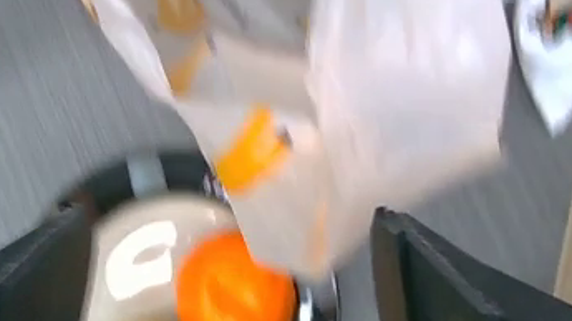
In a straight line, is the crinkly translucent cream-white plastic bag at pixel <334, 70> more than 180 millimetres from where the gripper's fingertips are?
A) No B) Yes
A
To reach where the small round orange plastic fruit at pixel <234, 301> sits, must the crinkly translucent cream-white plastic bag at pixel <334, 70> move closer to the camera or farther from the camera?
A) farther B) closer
A
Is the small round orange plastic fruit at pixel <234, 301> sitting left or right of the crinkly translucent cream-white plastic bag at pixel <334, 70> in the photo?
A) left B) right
A
